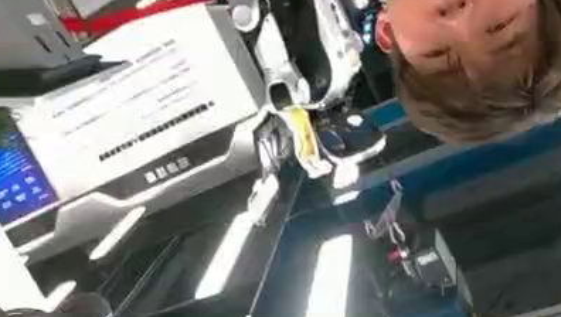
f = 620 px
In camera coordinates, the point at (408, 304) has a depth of 2.5 m.
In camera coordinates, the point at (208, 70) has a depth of 6.8 m.
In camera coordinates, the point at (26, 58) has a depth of 1.3 m.
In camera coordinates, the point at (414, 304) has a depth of 2.5 m.
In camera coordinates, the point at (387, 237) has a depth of 2.4 m.
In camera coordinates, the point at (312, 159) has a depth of 2.2 m.
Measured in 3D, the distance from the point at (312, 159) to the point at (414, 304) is 0.7 m.
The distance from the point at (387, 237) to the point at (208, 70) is 4.7 m.
